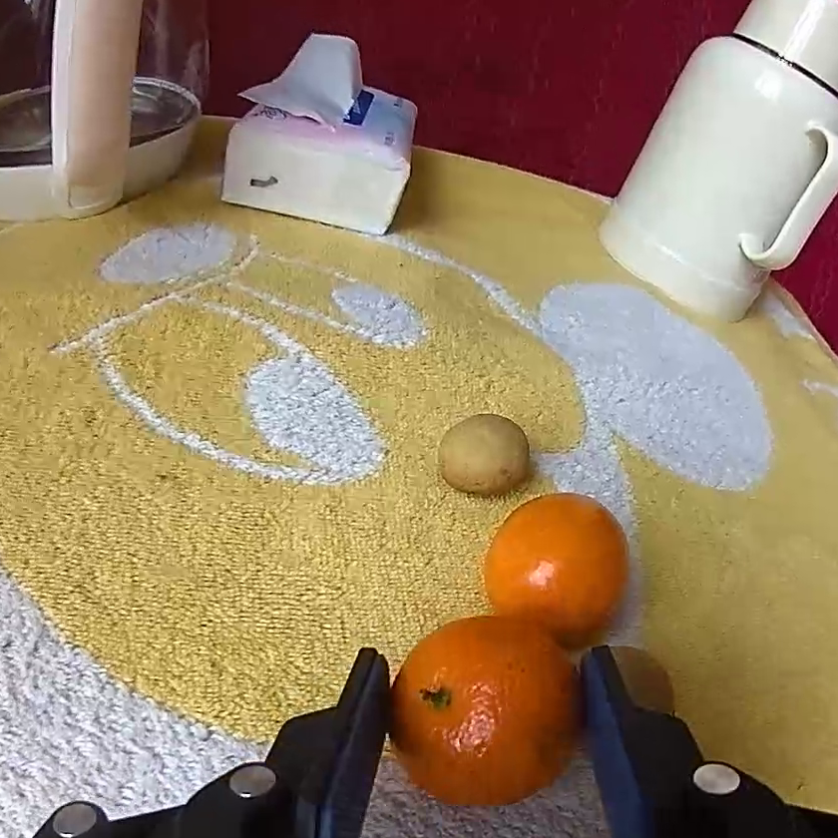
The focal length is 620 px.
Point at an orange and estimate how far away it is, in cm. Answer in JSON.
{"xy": [487, 692], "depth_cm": 10.6}
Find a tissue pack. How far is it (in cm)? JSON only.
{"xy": [342, 175], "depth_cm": 26.4}
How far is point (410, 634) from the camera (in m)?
0.155
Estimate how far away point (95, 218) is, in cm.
22.6
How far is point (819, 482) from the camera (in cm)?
28.4
